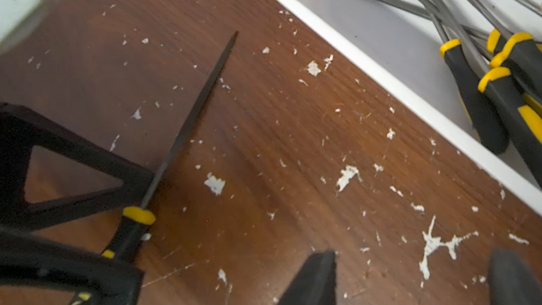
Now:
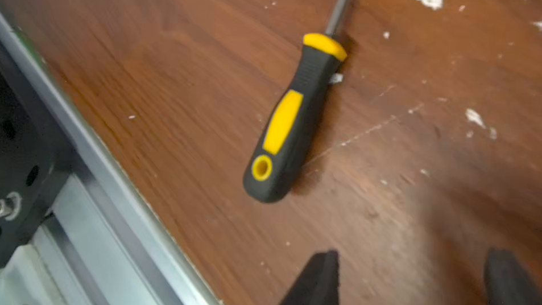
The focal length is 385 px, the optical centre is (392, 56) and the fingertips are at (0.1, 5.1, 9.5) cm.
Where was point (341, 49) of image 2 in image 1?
[152, 217]
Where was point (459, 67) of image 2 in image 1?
[221, 238]
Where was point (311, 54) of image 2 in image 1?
[126, 222]
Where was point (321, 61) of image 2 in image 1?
[134, 227]
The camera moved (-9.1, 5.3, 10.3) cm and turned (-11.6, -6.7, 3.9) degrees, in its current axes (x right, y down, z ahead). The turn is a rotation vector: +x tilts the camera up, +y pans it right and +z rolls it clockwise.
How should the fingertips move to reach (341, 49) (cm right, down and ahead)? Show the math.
Same point in image 1: (152, 217)
Lens distortion: small
With the camera's turn undone = (152, 217) rotated by (11.6, 6.7, -3.9) degrees = (230, 137)
Parallax in x = 230 - 341 = -111 px
Pixels from centre = 230 - 392 = -162 px
Depth = (focal length * move right - pixels from centre * move ahead) / parallax = (385 * (-9.1) - (-162) * 10.3) / (-111) = (-3503.5 - (-1668.6)) / (-111) = -1834.9 / (-111) = 16.5 cm
Right of the camera = (x - centre x) * depth / focal length = (341 - 392) * 16.5 / 385 = -2.2 cm
Down from the camera = (y - centre y) * depth / focal length = (49 - 56) * 16.5 / 385 = -0.3 cm
From the fingertips = (right, down, depth) - fingertips = (-2.2, -0.3, 16.5) - (0.1, 5.1, 9.5) = (-2.3, -5.4, 7.0) cm
Between the fingers? no
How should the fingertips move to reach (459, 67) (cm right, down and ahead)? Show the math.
Same point in image 1: (221, 238)
Lens distortion: small
With the camera's turn undone = (221, 238) rotated by (11.6, 6.7, -3.9) degrees = (291, 153)
Parallax in x = 291 - 459 = -168 px
Pixels from centre = 291 - 392 = -101 px
Depth = (focal length * move right - pixels from centre * move ahead) / parallax = (385 * (-9.1) - (-101) * 10.3) / (-168) = (-3503.5 - (-1040.3)) / (-168) = -2463.2 / (-168) = 14.7 cm
Right of the camera = (x - centre x) * depth / focal length = (459 - 392) * 14.7 / 385 = 2.6 cm
Down from the camera = (y - centre y) * depth / focal length = (67 - 56) * 14.7 / 385 = 0.4 cm
From the fingertips = (right, down, depth) - fingertips = (2.6, 0.4, 14.7) - (0.1, 5.1, 9.5) = (2.5, -4.7, 5.2) cm
Between the fingers? no
